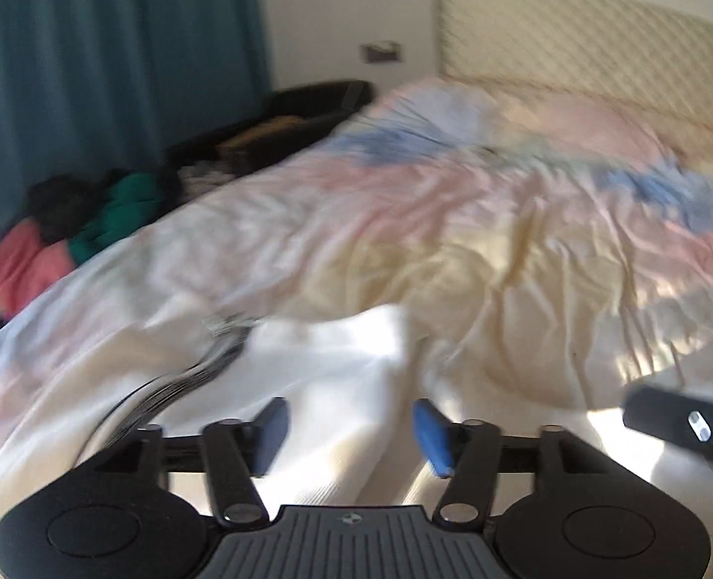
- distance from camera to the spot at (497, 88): 62 cm
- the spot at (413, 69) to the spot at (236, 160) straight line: 77 cm
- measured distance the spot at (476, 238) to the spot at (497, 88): 52 cm
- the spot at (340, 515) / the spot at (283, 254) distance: 26 cm
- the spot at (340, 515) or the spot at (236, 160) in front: The spot at (340, 515)
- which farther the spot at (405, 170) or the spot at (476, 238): The spot at (405, 170)
